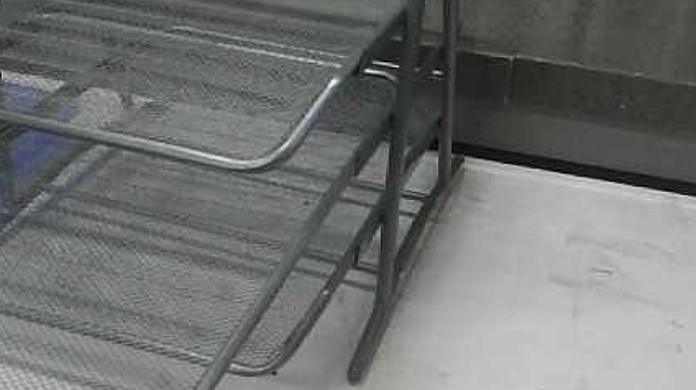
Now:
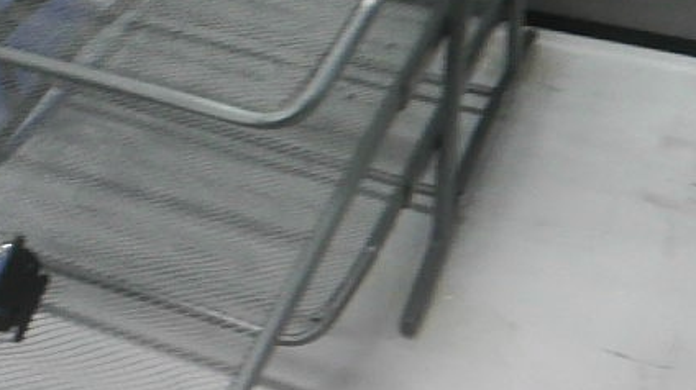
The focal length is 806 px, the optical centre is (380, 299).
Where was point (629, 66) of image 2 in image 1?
[539, 184]
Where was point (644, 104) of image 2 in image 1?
[552, 211]
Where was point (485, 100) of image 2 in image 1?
[419, 204]
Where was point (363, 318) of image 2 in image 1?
[314, 370]
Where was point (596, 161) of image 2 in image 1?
[513, 252]
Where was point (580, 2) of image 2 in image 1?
[496, 134]
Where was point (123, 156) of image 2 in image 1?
[103, 245]
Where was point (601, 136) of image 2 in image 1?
[517, 234]
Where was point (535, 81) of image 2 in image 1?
[461, 193]
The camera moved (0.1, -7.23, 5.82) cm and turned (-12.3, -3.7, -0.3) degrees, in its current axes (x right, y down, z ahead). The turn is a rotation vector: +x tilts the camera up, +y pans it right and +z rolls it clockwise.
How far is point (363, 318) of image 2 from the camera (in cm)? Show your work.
Same point in image 1: (314, 370)
Lens distortion: small
Corrected for the turn = (314, 370) rotated by (12.3, 3.7, 0.3) degrees = (366, 196)
Disparity in y = 196 - 318 = -122 px
Pixels from centre = 196 - 299 = -103 px
Depth = (focal length * move down - pixels from centre * move ahead) / disparity = (806 * (-7.23) - (-103) * 5.82) / (-122) = (-5827.38 - (-599.46)) / (-122) = -5227.92 / (-122) = 42.9 cm
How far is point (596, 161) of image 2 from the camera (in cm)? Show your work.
Same point in image 1: (513, 252)
Lens distortion: small
Corrected for the turn = (513, 252) rotated by (12.3, 3.7, 0.3) degrees = (574, 72)
Disparity in y = 72 - 161 = -89 px
Pixels from centre = 72 - 299 = -227 px
Depth = (focal length * move down - pixels from centre * move ahead) / disparity = (806 * (-7.23) - (-227) * 5.82) / (-89) = (-5827.38 - (-1321.14)) / (-89) = -4506.24 / (-89) = 50.6 cm
